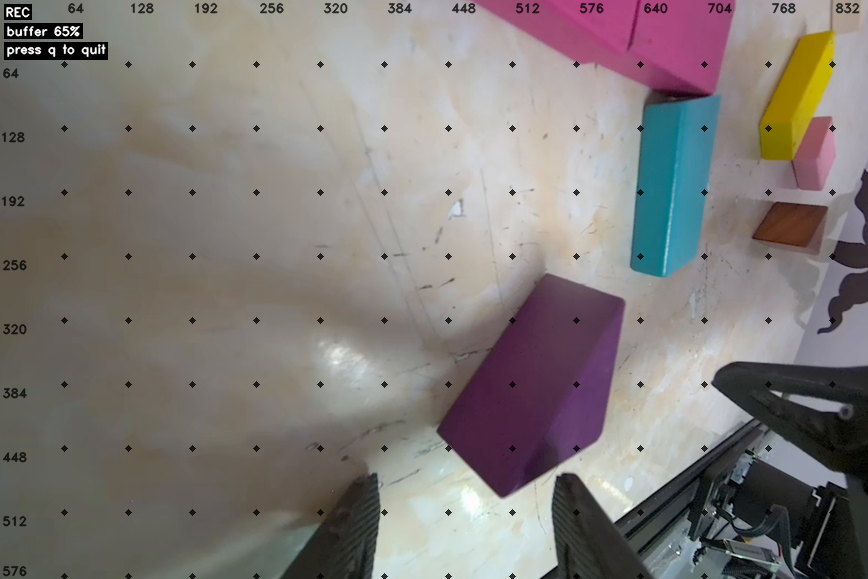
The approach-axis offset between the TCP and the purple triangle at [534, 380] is 0.017 meters.
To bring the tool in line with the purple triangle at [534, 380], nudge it right.
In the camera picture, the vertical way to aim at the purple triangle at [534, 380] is up.
